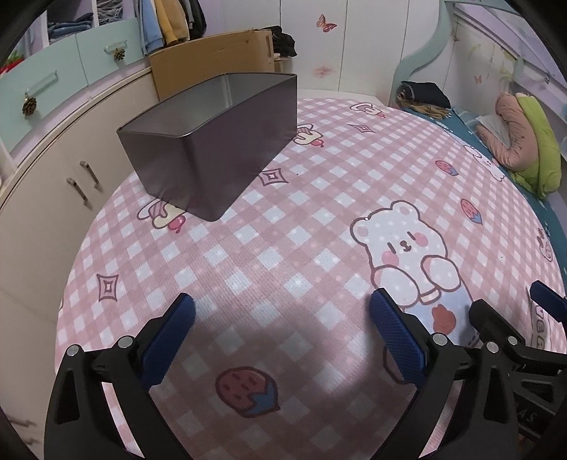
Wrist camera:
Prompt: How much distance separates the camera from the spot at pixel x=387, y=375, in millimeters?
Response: 86 mm

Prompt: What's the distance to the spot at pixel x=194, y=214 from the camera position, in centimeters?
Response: 15 cm

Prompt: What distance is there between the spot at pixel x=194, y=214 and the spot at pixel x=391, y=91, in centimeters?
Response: 163 cm

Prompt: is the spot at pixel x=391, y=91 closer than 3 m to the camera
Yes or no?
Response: Yes

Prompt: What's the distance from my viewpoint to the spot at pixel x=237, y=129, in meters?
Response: 0.13 m

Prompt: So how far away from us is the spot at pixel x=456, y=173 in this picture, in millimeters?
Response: 184 mm

